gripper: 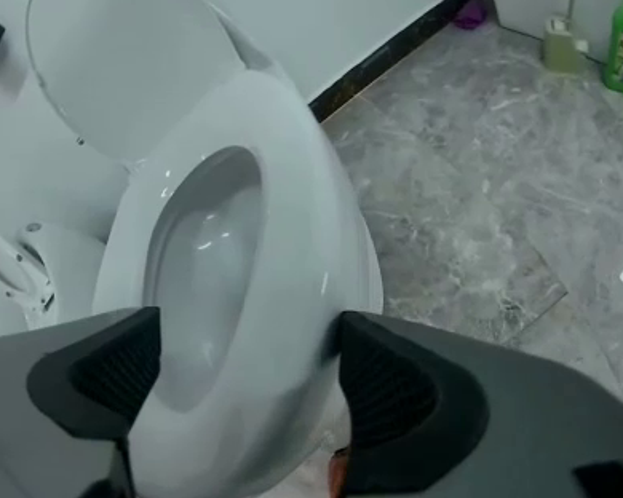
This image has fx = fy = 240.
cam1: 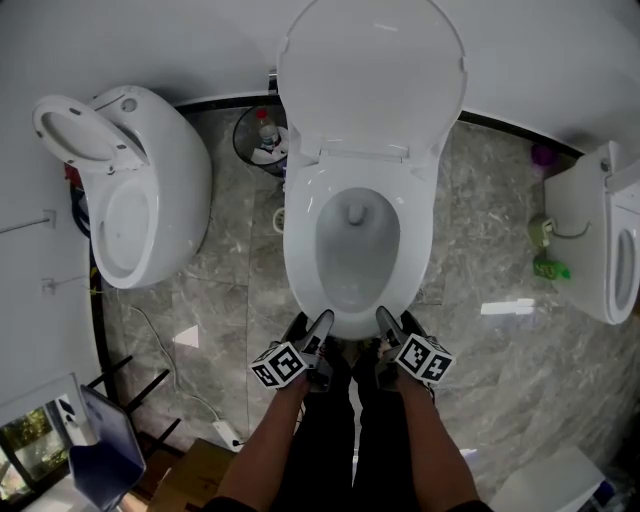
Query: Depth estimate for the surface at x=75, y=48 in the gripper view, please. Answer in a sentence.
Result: The surface at x=75, y=48 in the gripper view sits about 18.4 cm away.
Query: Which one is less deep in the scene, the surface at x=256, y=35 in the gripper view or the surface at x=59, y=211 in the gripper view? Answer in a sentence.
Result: The surface at x=256, y=35 in the gripper view is nearer.
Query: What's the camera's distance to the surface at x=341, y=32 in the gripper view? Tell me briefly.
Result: Estimated at 56.0 cm.
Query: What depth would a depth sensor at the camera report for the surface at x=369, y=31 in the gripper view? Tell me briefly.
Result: Looks like 58.0 cm.
